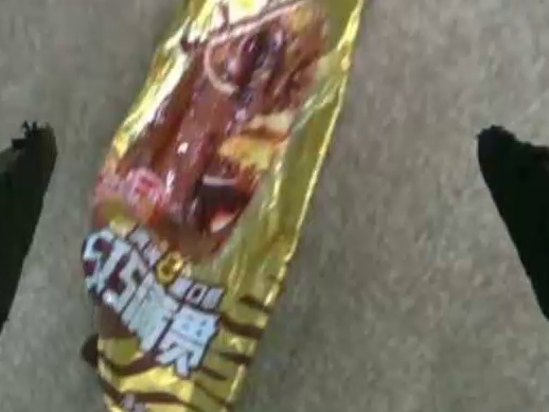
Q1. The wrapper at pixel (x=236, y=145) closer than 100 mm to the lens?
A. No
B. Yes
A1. A

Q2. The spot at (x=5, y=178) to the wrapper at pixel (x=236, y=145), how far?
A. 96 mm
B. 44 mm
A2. A

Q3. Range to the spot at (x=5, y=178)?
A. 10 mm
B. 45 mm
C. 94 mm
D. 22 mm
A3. C

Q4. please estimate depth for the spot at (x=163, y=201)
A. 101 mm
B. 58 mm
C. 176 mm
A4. C

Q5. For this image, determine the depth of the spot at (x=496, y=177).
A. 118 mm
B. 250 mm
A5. A

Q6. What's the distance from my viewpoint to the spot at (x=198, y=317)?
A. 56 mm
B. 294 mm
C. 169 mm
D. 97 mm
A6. C

